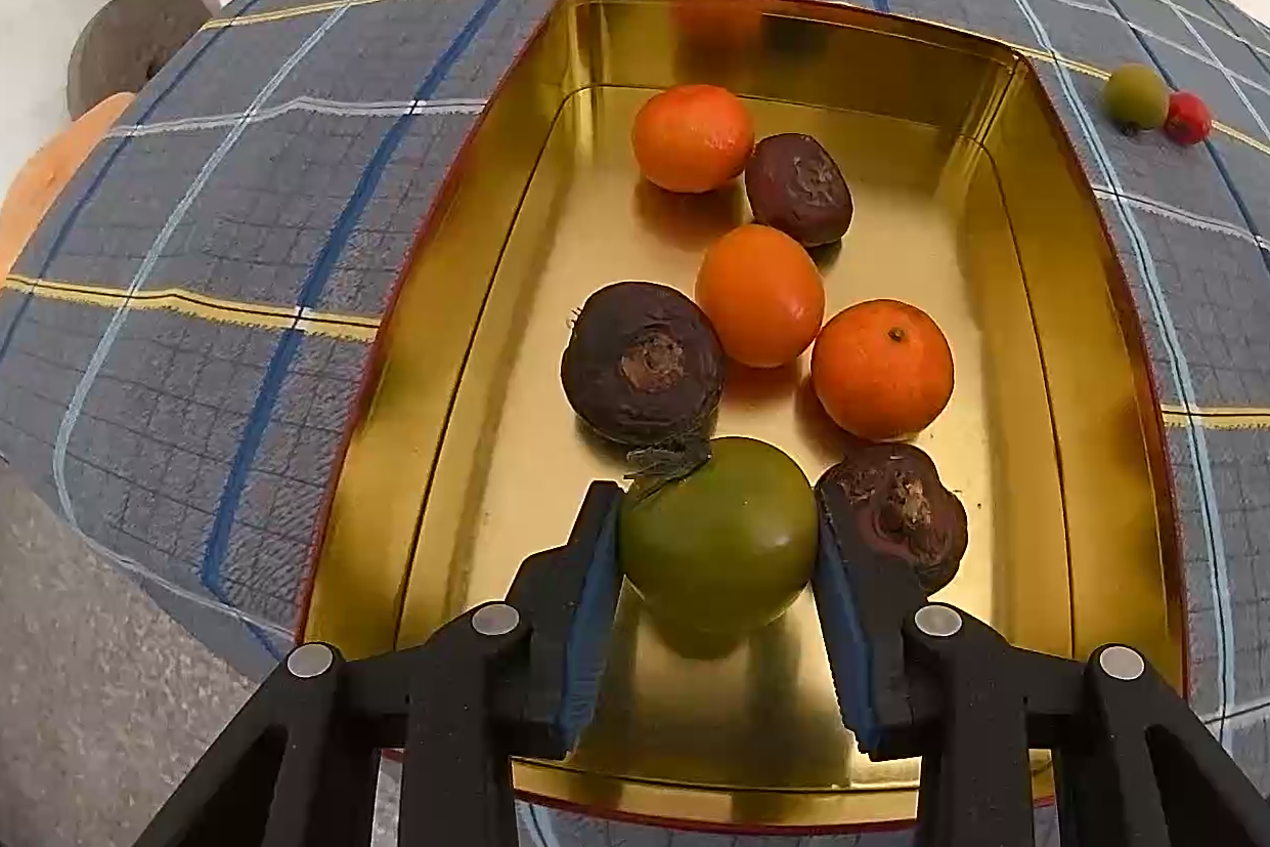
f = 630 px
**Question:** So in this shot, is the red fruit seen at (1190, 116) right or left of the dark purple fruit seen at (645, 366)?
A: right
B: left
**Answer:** A

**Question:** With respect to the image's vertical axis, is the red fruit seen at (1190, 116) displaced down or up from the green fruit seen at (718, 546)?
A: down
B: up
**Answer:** B

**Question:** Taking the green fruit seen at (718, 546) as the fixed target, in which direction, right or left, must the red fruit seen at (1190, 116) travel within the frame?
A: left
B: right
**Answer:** A

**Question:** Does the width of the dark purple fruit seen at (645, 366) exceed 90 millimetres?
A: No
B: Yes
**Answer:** A

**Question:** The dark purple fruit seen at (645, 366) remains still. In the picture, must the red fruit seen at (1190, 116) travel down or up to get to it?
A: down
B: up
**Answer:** A

